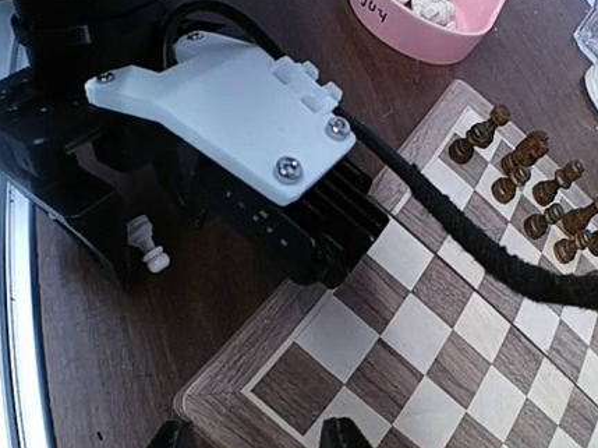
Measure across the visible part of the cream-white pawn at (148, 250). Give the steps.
Physical size: about 2.8 cm
Edge pixels: (134, 220), (159, 271)
Size in the image = sqrt((159 - 134)^2 + (271 - 220)^2) = 57 px
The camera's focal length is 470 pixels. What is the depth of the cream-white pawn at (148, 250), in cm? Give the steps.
Distance from the camera = focal length * physical size / size in the image = 470 * 2.8 / 57 = 23.1 cm
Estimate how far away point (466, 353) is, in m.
0.214
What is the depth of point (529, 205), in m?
0.273
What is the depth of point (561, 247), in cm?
25.4
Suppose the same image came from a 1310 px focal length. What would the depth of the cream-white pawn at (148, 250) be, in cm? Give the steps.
Distance from the camera = focal length * physical size / size in the image = 1310 * 2.8 / 57 = 64.4 cm
